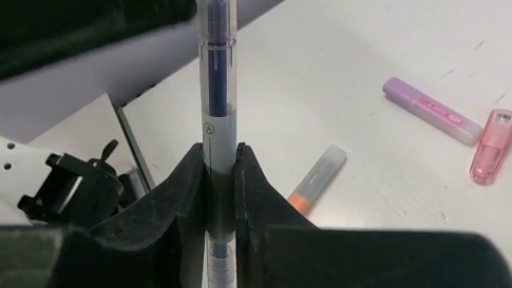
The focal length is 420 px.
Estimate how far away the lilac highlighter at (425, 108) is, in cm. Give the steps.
True size ≈ 11.6 cm
Edge pixels: (384, 84), (477, 138)
Size in pixels = sqrt((477 - 384)^2 + (138 - 84)^2) = 108 px
Distance = focal length * true size / size in pixels = 420 * 11.6 / 108 = 45.1 cm
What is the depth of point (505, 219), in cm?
36.7
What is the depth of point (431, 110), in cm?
44.9
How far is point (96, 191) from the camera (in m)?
0.40
